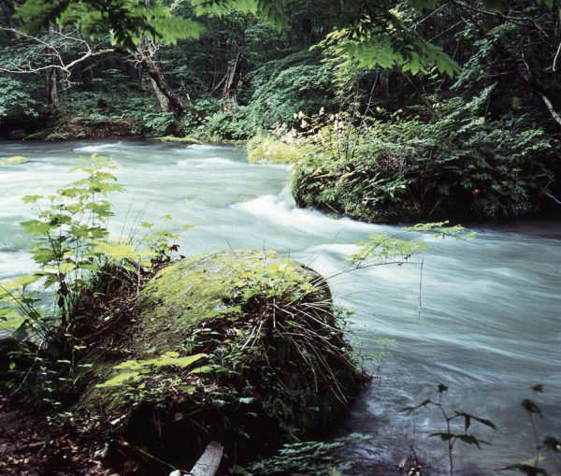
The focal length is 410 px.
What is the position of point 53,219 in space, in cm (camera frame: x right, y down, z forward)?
(-159, -13, 286)

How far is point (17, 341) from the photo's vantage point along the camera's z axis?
274 centimetres

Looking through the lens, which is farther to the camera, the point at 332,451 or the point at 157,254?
the point at 157,254

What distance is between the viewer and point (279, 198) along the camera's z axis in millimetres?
9367

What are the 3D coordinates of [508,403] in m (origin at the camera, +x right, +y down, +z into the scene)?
(1.60, 1.16, 2.88)

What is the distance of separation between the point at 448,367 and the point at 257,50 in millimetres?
22035

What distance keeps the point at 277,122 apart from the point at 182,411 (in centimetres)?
1388

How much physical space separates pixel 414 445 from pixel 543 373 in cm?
165

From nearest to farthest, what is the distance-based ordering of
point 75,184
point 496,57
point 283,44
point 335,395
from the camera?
point 335,395, point 75,184, point 496,57, point 283,44

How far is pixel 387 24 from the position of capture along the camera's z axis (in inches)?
65.5

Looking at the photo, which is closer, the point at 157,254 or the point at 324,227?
the point at 157,254

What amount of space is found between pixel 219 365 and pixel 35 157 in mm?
15228

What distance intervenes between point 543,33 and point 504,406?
637 centimetres

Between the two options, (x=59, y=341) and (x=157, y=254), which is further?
(x=157, y=254)

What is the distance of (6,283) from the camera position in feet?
8.70

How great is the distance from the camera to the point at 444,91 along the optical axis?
1216 centimetres

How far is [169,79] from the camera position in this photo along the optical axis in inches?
1059

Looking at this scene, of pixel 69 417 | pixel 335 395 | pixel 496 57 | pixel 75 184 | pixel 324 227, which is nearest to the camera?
pixel 69 417

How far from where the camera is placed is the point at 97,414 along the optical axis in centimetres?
217

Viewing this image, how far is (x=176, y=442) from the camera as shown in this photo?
2014 mm

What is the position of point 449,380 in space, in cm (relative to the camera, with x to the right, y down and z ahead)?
(133, 112, 322)

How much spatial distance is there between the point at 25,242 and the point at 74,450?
498cm

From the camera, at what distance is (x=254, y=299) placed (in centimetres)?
267
